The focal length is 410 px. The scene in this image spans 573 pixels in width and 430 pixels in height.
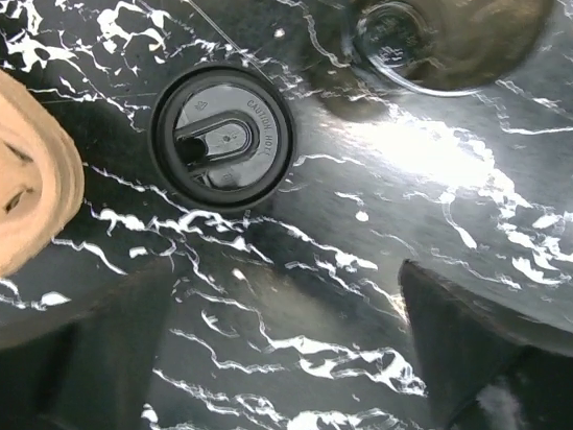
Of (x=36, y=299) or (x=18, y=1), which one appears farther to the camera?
(x=36, y=299)

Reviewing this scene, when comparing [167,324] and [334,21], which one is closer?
[334,21]

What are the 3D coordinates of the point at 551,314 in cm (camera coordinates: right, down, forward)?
(18.8, 7.1, 28.1)

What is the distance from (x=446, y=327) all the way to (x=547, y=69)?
0.228 meters

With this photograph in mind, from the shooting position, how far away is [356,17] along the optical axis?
24.9 cm

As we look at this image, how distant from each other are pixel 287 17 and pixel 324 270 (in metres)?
0.162

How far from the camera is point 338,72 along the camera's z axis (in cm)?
25.4

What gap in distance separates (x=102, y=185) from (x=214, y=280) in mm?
95

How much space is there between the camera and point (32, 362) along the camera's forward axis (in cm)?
7.0

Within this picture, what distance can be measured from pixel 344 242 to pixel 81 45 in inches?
8.10

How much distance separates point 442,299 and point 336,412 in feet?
0.699

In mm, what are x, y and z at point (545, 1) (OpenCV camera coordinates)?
(162, -133, 249)

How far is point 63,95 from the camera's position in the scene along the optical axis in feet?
0.834

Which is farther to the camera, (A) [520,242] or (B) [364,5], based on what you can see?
(A) [520,242]

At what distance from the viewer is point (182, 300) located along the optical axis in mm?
276

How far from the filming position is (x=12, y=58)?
0.822 ft

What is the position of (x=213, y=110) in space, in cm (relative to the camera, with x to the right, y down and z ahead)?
(-4.6, -6.6, 25.7)

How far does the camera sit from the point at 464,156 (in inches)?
10.36

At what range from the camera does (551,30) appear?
0.252 meters

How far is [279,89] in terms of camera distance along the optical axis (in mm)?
255

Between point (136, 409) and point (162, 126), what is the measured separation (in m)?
0.184
